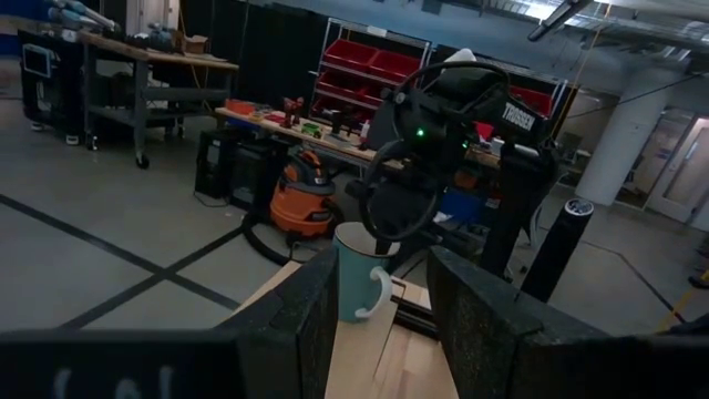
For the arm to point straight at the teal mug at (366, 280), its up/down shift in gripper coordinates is 7.8 inches down.
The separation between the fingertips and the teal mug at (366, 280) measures 14.4 inches.
